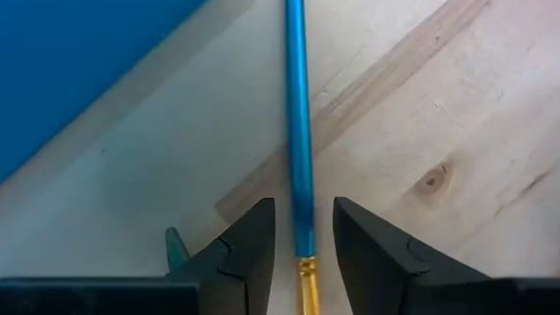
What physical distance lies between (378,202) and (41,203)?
11.8 centimetres

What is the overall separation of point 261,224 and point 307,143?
3.8 centimetres

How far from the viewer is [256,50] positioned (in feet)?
0.36

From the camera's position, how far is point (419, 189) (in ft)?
0.38

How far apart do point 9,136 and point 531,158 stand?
17.4 cm

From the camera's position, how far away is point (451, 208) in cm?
11.8

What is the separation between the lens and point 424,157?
11.6cm

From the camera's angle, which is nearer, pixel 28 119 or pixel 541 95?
pixel 28 119

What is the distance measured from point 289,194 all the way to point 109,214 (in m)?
0.06

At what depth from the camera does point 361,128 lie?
4.46 inches

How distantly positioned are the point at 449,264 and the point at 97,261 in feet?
0.36

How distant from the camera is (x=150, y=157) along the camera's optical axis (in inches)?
4.31

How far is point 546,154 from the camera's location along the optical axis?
0.12 metres

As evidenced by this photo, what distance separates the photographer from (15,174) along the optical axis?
107mm

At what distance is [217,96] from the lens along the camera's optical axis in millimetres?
109

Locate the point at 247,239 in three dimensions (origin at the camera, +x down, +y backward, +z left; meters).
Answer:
(0.019, -0.073, 0.007)

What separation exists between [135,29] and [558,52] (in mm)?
146

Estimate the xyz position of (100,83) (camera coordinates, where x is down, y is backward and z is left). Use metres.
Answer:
(-0.024, -0.101, 0.057)

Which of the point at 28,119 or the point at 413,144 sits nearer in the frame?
the point at 28,119

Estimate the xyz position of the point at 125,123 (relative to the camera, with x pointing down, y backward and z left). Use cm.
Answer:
(-1.2, -10.8, 5.3)

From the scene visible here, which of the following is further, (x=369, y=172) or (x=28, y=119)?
(x=369, y=172)
